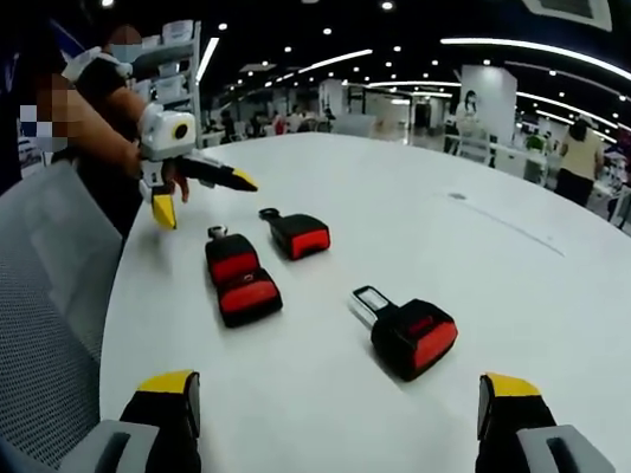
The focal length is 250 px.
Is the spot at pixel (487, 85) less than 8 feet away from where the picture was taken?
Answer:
No.
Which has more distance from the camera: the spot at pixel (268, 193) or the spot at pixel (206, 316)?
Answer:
The spot at pixel (268, 193).
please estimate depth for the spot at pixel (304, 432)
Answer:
Roughly 0.4 feet.
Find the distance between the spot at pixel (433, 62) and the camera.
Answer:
Roughly 14.6 feet.
